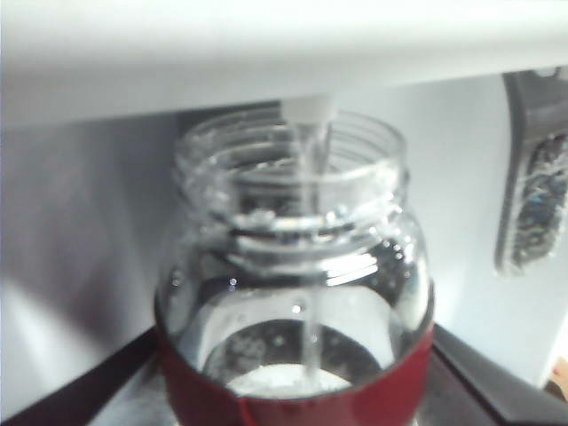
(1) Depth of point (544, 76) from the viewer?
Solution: Depth: 11.5 centimeters.
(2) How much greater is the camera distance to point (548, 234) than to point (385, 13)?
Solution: By about 8.5 centimeters.
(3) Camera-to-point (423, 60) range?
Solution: Roughly 6.8 centimeters from the viewpoint.
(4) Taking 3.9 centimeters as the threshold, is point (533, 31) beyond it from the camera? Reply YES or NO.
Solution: YES.
